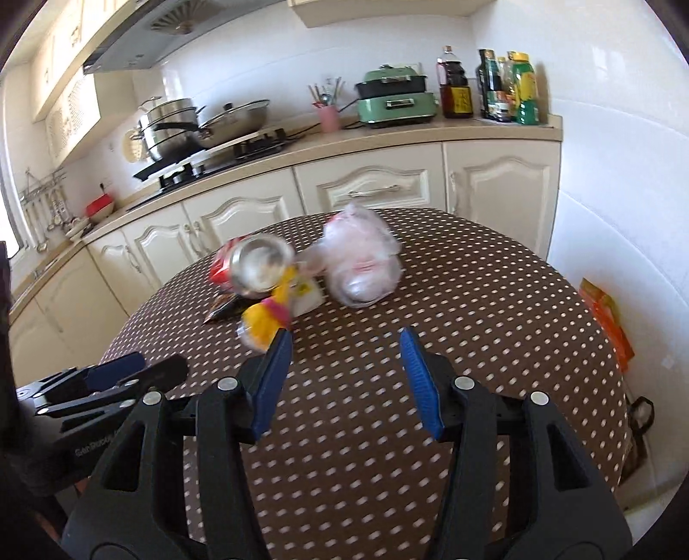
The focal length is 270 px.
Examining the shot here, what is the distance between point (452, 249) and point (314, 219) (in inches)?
9.33

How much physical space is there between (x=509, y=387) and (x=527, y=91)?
0.835 metres

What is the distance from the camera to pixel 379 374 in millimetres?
177

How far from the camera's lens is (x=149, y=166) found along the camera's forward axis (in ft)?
2.815

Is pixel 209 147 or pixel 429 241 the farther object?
pixel 209 147

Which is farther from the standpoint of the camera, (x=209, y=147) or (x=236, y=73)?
(x=236, y=73)

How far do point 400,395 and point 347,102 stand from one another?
120.5 centimetres

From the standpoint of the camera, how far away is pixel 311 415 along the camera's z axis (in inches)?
6.22

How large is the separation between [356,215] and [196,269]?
0.283 m

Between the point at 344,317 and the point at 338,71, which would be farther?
the point at 338,71

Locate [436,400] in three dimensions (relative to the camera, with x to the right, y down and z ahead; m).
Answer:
(0.028, 0.042, 0.071)

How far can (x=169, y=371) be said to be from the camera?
122 millimetres

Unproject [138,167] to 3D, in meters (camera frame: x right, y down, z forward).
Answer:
(-1.323, -0.623, 1.223)

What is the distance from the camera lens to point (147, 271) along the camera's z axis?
945mm

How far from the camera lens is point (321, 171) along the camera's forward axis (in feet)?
2.267

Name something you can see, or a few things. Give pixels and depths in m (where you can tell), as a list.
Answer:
- can (254,267): 0.231 m
- orange packet (603,315)
- yellow wrapper (267,319): 0.207 m
- white tiled wall (625,216)

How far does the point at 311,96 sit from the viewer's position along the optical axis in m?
1.033

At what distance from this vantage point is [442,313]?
21.4cm
